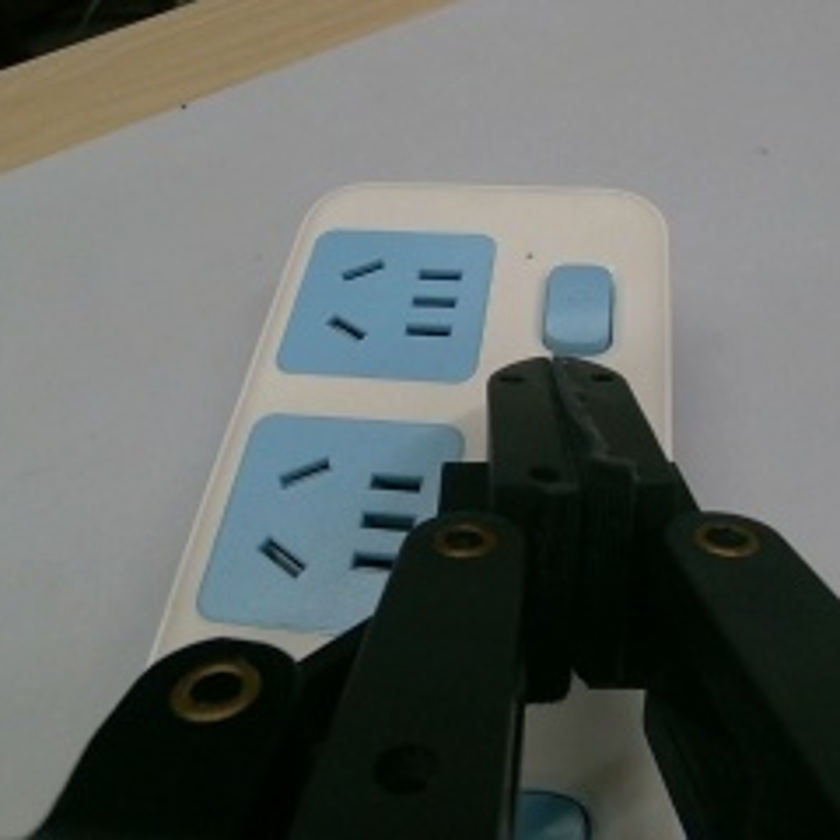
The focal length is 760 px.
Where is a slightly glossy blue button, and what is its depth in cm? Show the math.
Location: (579, 309)
Edges: (544, 311), (614, 311)
Apparent size = 614 − 544 = 70 px
Physical size ≈ 1.2 cm
Depth = focal length × physical size / apparent size = 760 × 1.2 / 70 = 13.0 cm
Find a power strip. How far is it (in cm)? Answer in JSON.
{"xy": [281, 435], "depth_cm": 12.0}
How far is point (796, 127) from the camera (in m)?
0.194
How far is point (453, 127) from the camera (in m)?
0.204
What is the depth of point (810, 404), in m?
0.149
